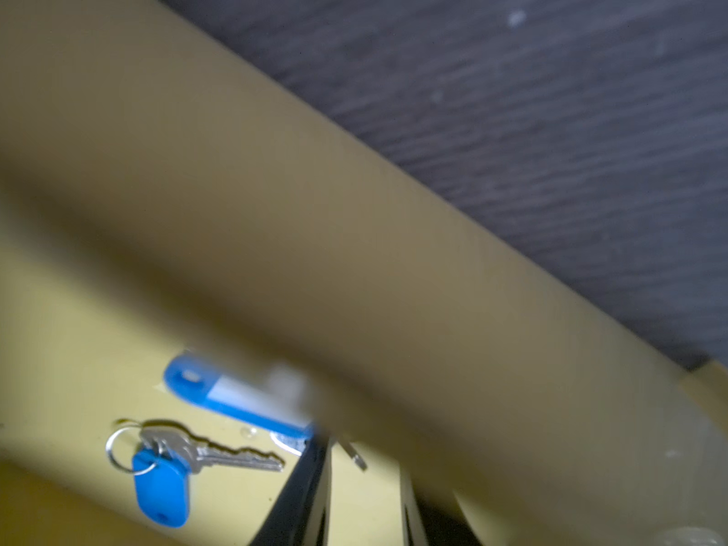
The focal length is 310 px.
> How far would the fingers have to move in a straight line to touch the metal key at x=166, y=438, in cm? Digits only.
7.7
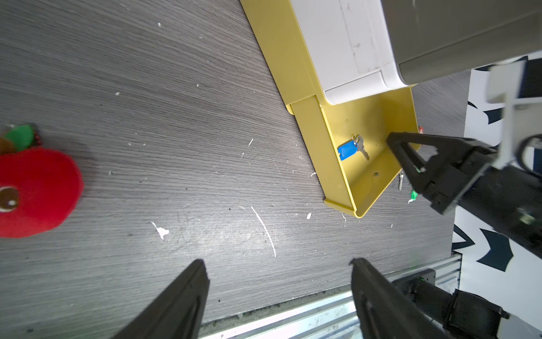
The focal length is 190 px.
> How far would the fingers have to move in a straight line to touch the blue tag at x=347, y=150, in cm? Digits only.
25.8
